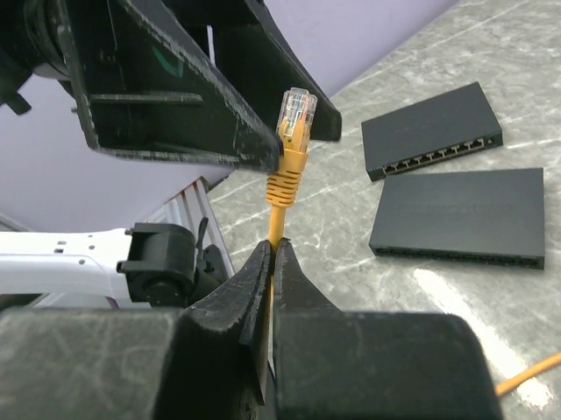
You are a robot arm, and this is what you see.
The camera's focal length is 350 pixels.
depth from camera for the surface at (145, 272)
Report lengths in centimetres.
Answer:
about 34.5 cm
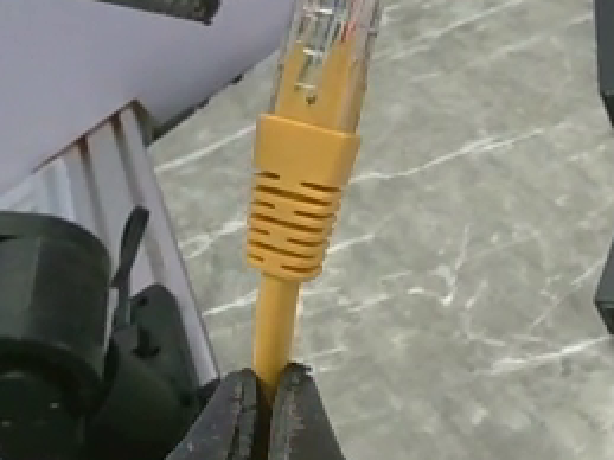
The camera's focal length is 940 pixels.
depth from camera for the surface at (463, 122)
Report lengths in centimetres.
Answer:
about 49.7 cm
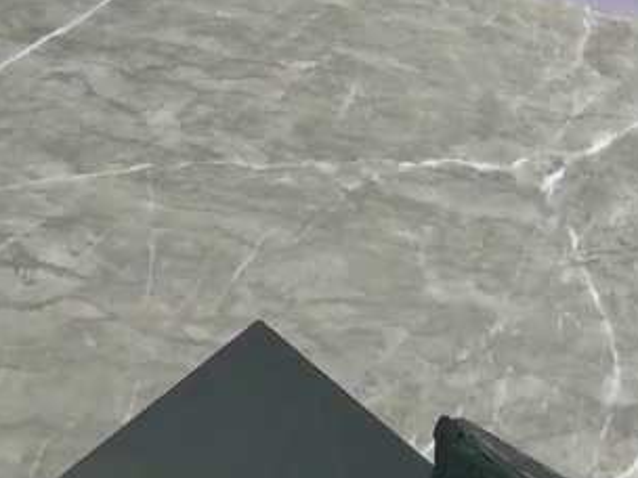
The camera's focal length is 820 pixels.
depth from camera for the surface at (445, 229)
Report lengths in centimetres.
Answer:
about 33.8 cm
